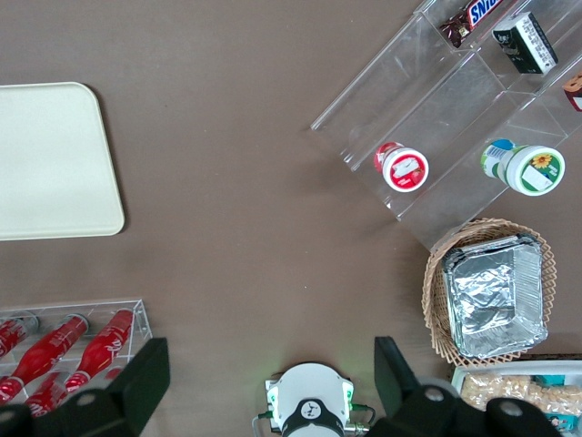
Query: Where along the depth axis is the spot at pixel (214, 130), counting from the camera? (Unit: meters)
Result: Looks like 0.587 m.
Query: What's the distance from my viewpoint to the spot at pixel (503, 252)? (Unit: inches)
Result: That's 23.0 in.
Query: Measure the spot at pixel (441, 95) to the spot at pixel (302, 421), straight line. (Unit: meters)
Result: I get 0.628 m.
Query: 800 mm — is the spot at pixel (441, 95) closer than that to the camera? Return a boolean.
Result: True
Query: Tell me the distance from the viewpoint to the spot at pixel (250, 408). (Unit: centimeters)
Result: 78.9 cm, roughly.
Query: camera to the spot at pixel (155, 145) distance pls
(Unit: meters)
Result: 0.593 m or so.
